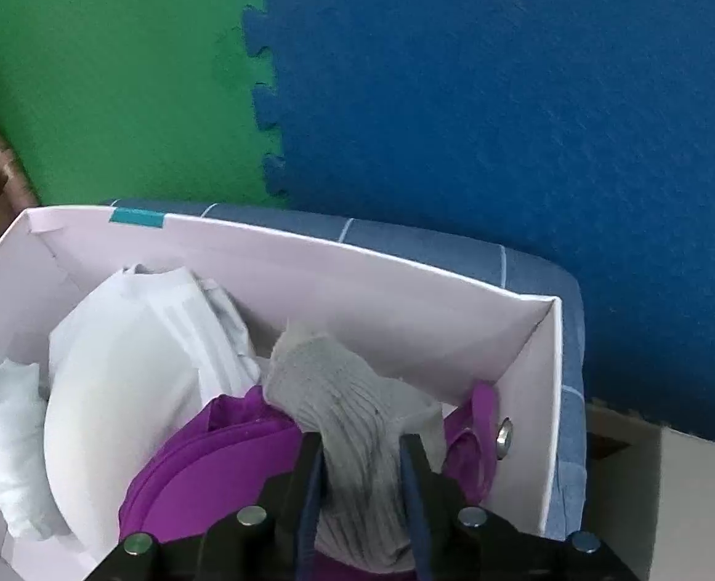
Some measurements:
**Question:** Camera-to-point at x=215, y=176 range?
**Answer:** About 37.4 cm.

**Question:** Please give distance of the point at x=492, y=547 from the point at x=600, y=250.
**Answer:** About 29.7 cm.

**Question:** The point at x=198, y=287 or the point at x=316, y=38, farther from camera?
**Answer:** The point at x=316, y=38.

